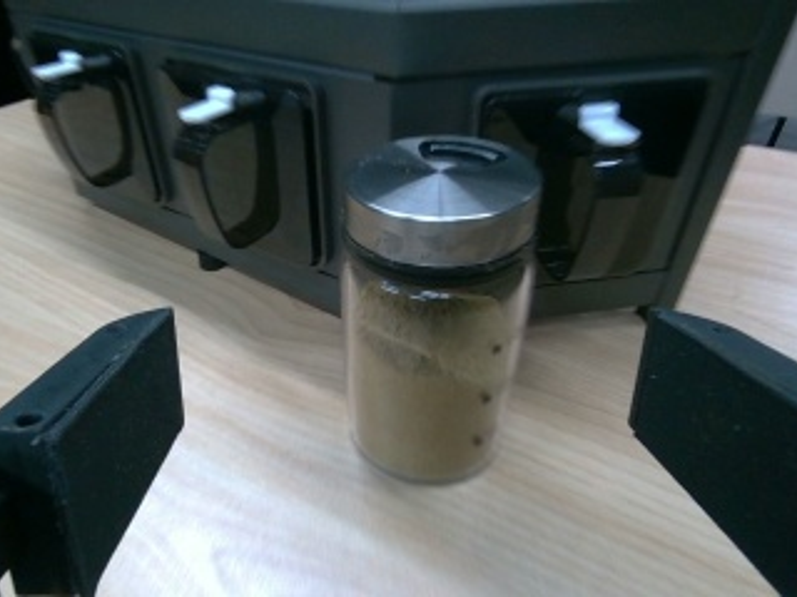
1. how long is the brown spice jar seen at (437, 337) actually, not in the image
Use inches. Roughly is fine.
4 inches
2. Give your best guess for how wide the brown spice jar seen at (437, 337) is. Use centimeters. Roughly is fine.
5 centimeters
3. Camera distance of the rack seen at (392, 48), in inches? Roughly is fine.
6 inches
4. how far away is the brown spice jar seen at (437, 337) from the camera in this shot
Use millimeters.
140 millimeters
